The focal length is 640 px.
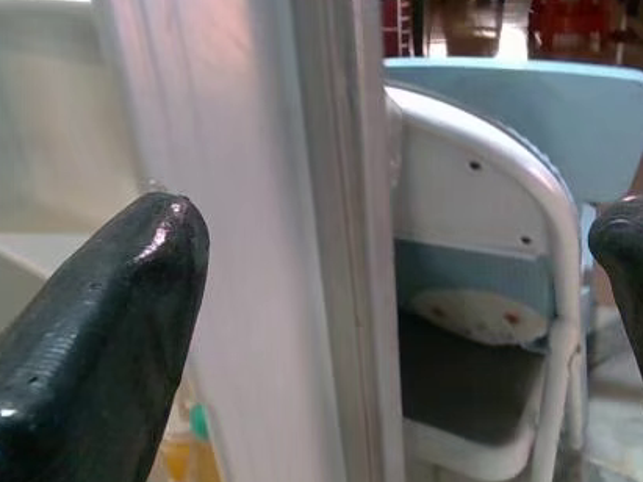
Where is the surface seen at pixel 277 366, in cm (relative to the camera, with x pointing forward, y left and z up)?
(36.4, 2.5, -7.2)

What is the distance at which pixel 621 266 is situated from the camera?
89 millimetres

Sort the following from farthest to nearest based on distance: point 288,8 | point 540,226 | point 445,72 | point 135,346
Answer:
1. point 445,72
2. point 540,226
3. point 288,8
4. point 135,346

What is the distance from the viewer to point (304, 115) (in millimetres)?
293

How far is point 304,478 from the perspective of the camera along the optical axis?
0.419 metres

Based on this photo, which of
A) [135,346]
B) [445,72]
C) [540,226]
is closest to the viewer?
[135,346]

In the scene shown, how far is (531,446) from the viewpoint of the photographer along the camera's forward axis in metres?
0.631

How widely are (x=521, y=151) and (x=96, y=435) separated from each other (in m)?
0.416

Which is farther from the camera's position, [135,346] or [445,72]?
[445,72]

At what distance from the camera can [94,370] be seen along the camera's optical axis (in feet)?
0.215

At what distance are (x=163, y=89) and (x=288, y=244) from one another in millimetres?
100

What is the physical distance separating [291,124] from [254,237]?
62mm

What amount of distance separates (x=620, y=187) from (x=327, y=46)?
71.7 centimetres

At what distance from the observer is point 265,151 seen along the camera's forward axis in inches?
11.71

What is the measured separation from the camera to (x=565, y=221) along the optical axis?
454mm

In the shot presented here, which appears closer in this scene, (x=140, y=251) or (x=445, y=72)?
(x=140, y=251)

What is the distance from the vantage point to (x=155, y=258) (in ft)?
0.262

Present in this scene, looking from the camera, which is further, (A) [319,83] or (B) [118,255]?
(A) [319,83]

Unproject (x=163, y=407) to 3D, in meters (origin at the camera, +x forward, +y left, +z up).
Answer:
(0.084, 0.021, -0.022)

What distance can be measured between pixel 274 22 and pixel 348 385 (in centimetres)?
22.5

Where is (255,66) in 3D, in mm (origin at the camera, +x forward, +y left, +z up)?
(276, 30, 78)

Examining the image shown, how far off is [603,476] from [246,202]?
85.9cm

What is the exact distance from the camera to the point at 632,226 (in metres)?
0.088
